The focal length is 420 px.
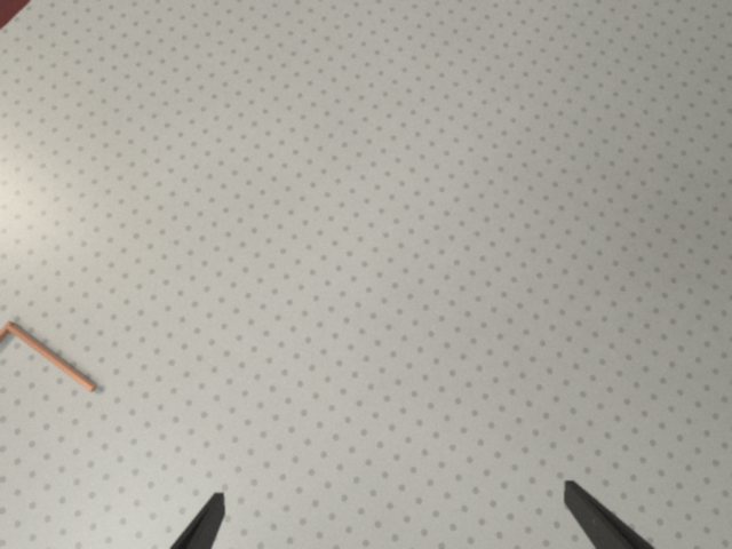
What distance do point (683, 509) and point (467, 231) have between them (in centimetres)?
17.3

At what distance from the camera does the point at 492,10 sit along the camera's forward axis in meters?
0.258

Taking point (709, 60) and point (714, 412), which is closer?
point (714, 412)

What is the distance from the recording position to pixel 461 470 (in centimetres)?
20.6

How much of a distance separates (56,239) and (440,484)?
0.241 metres

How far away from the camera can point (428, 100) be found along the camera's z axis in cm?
24.6

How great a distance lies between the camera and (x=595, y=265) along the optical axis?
0.744 ft

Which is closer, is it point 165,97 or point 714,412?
point 714,412

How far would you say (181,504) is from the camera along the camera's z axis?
0.202m

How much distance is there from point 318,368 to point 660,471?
178 mm

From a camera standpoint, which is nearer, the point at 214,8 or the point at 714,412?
the point at 714,412

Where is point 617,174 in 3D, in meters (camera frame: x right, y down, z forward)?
(0.143, -0.057, 0.237)

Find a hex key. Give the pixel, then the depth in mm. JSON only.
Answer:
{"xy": [46, 355], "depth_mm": 212}

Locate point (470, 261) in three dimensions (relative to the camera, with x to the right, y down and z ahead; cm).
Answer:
(5.7, -0.7, 22.7)

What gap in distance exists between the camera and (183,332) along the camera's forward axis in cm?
21.8

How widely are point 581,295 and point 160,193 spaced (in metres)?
0.238

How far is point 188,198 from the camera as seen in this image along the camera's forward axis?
0.233 metres

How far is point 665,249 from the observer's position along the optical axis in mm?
229
